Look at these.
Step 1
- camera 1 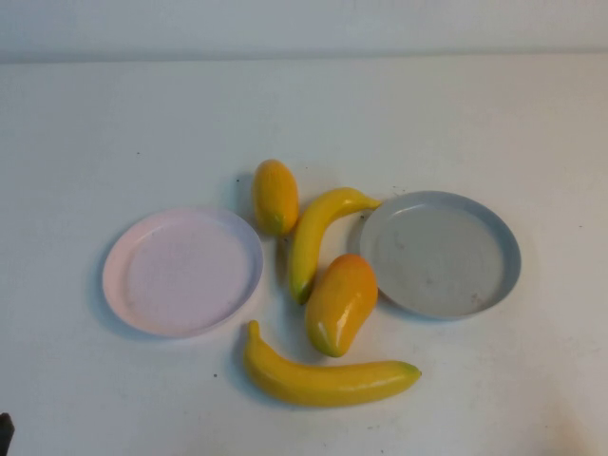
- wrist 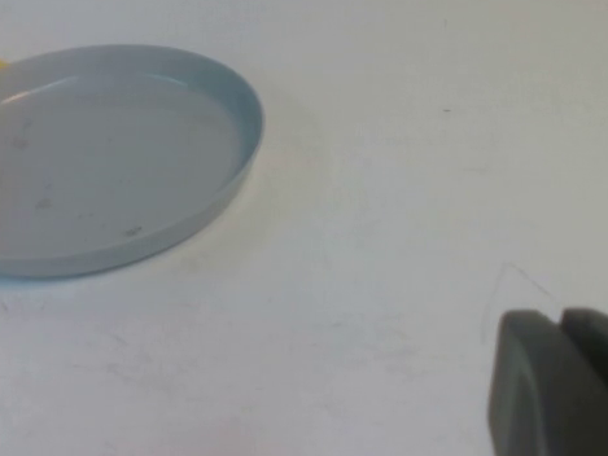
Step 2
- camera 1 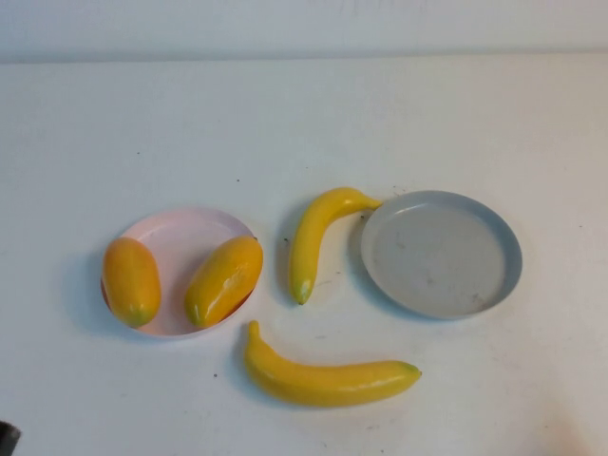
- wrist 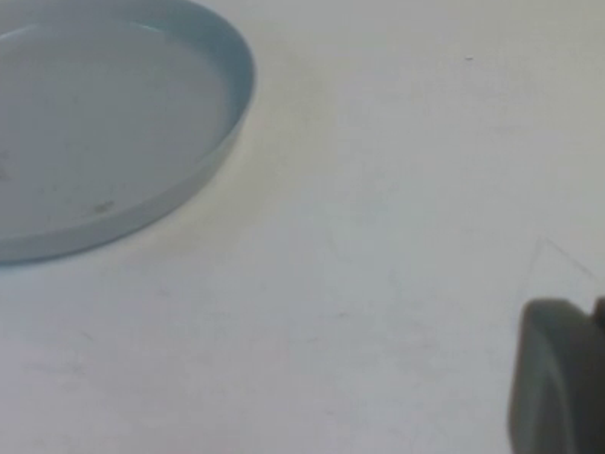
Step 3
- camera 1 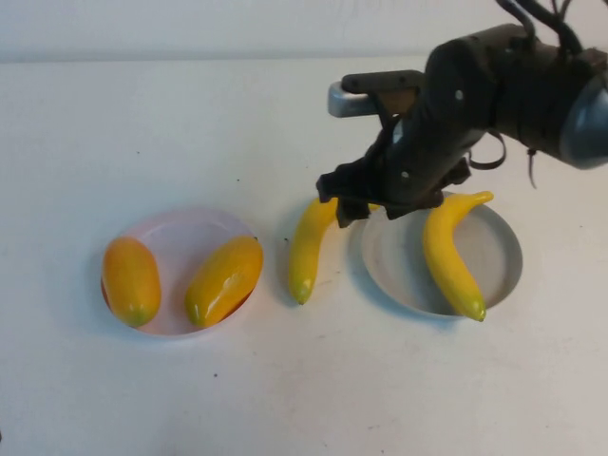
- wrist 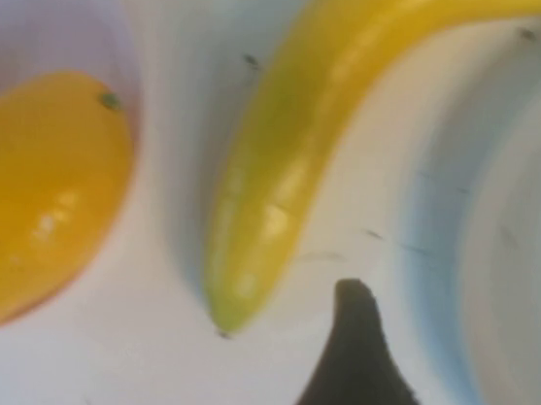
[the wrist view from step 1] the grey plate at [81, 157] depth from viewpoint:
16 in
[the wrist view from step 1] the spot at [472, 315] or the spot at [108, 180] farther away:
the spot at [108, 180]
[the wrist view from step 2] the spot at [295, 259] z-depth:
14 in
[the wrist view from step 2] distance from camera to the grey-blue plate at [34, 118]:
16 in
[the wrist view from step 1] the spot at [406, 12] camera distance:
22 in
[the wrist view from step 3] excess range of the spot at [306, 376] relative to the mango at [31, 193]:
2 in
